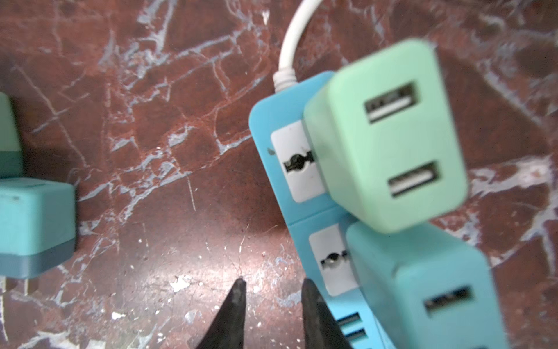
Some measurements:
- In this picture, how far from the camera is the glossy worktop near column 151, row 151?
a. 8.0 centimetres b. 12.3 centimetres c. 18.9 centimetres d. 5.2 centimetres
- b
- Taking depth into account, what's the distance between the glossy worktop near column 151, row 151 and pixel column 126, row 269?
a. 7.7 centimetres b. 12.5 centimetres c. 32.6 centimetres d. 20.2 centimetres
- a
- Would you say pixel column 229, row 317 lies more than 5 centimetres from where the camera is?
a. Yes b. No
- a
- camera distance: the mint charger near column 386, row 136 less than pixel column 230, row 88?
a. No b. Yes
- b
- I want to know how far pixel column 82, row 79 is from the camera.
a. 11.7 centimetres b. 41.2 centimetres c. 77.3 centimetres d. 22.0 centimetres
- a
- camera to pixel column 131, row 165 distance pls
a. 12.4 centimetres b. 26.3 centimetres c. 56.1 centimetres
- a
- I'd like to know the distance between the mint charger near column 386, row 136 and pixel column 229, row 317.
a. 15.1 centimetres b. 7.4 centimetres
- b
